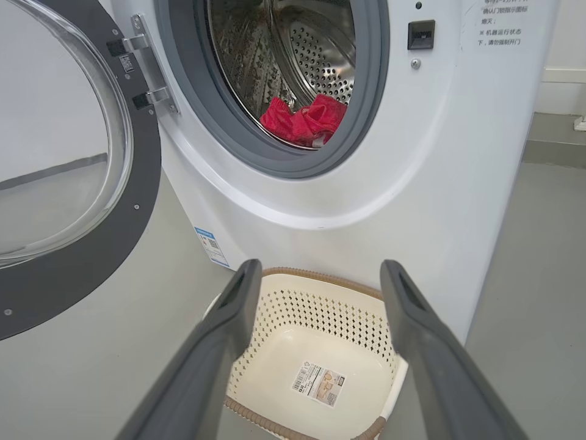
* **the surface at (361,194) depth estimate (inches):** 15.4
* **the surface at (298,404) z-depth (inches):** 18.4
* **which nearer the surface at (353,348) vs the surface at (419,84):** surface at (419,84)
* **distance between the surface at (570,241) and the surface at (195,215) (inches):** 32.6
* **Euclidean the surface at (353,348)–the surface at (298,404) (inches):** 5.0
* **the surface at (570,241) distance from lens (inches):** 23.8
